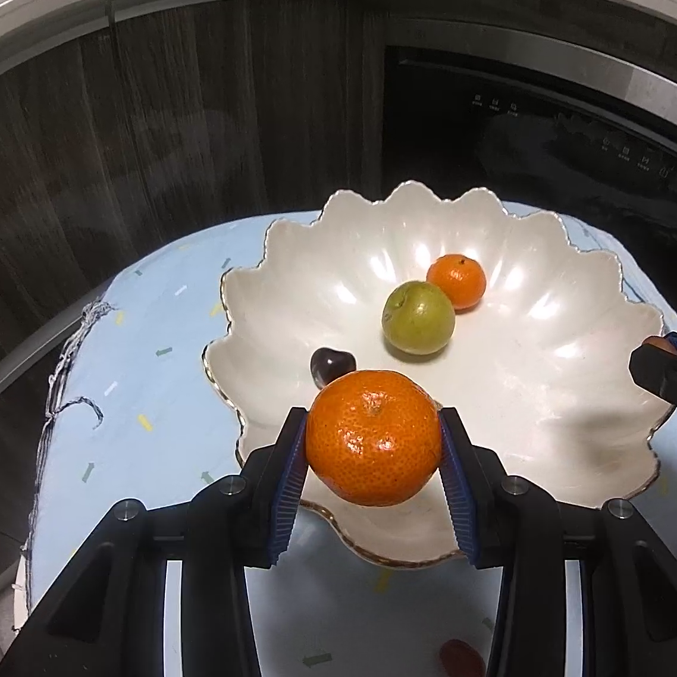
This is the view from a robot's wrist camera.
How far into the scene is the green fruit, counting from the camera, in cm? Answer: 22.2 centimeters
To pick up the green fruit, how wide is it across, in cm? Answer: 4.6 centimeters
